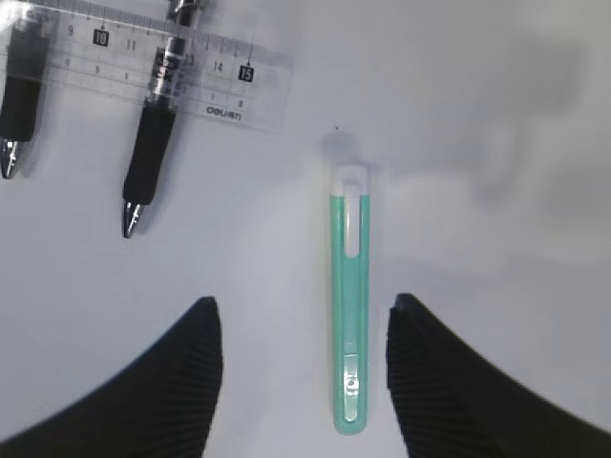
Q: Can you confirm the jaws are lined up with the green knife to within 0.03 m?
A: No
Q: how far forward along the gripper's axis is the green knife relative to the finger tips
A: Something like 0.062 m.
